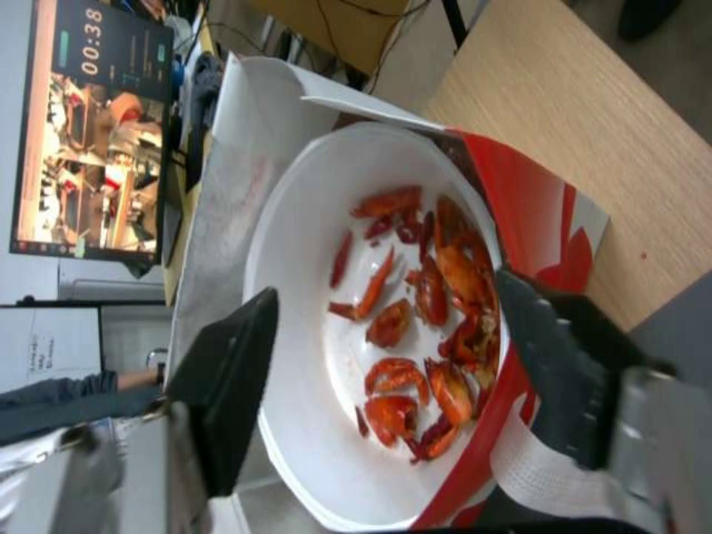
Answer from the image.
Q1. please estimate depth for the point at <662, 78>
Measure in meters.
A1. It's 0.966 m away.

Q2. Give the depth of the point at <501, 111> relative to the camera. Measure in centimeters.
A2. About 44.6 cm.

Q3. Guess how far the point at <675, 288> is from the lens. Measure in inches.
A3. 12.8 in, roughly.

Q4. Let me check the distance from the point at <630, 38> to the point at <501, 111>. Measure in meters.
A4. Looks like 0.869 m.

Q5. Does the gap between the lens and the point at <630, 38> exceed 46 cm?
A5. Yes

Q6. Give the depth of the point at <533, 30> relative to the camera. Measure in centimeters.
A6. Maybe 41.9 cm.

